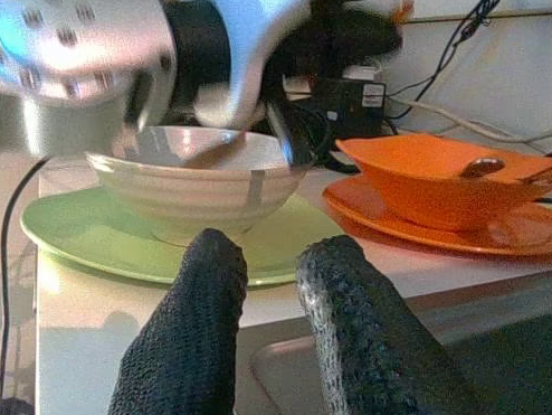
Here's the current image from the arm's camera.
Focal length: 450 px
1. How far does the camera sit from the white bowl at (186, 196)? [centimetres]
I'd say 25.4 centimetres.
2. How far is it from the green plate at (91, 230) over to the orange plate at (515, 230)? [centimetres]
Roughly 34.7 centimetres.
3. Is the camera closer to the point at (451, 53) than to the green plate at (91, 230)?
nope
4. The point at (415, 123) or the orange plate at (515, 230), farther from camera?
It's the point at (415, 123).
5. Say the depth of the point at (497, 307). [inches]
The depth is 11.4 inches.
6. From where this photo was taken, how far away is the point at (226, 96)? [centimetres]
Roughly 19.5 centimetres from the viewpoint.
